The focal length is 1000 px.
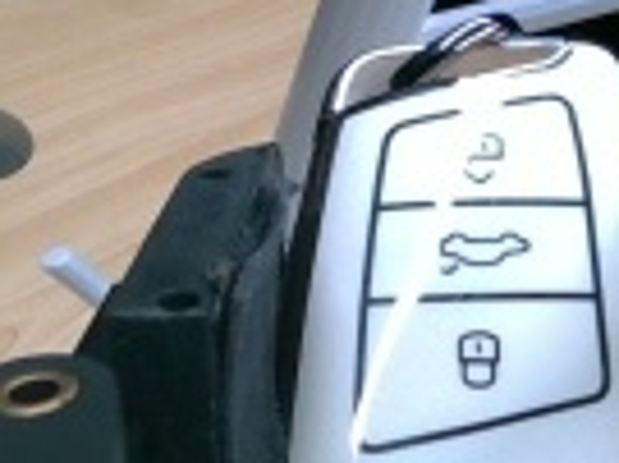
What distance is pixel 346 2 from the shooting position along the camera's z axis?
17.6cm

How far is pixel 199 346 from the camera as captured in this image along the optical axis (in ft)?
0.235

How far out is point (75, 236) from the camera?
1.274ft

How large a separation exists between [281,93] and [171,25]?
70 mm

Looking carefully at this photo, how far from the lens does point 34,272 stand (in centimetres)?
37.0

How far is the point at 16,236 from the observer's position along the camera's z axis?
15.00 inches

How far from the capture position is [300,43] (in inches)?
20.59

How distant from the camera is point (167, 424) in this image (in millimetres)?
74

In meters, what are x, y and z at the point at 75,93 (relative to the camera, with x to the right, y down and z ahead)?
(-0.103, -0.062, 0.449)

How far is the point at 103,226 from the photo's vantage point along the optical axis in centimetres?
39.4

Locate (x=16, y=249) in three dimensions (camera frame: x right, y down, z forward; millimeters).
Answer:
(-107, 6, 376)

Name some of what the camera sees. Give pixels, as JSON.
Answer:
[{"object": "key fob", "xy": [479, 387]}, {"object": "peg", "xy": [566, 2]}]
